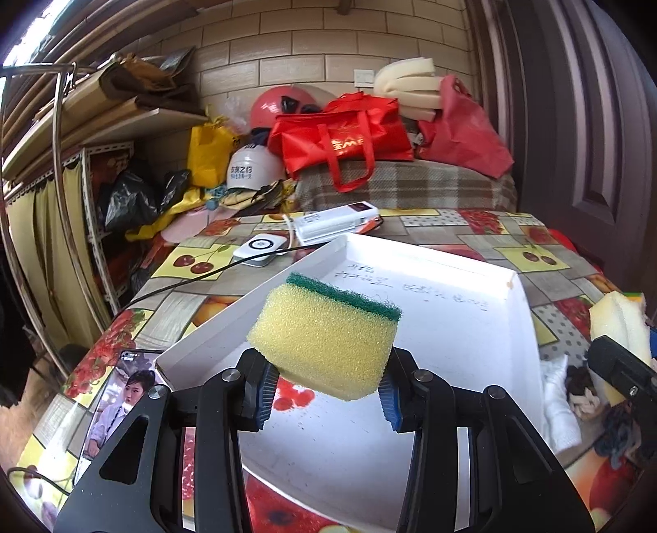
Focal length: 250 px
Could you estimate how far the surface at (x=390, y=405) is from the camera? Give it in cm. That's 7.1 centimeters.
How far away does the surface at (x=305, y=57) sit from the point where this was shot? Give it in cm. Estimated at 76.0 centimeters.
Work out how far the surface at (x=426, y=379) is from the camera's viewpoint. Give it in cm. The camera is 7.4 centimeters from the surface at (x=426, y=379).
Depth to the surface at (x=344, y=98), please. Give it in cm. Roughly 65.3 centimeters from the viewpoint.
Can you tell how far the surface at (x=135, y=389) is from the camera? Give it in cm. Roughly 14.9 centimeters.
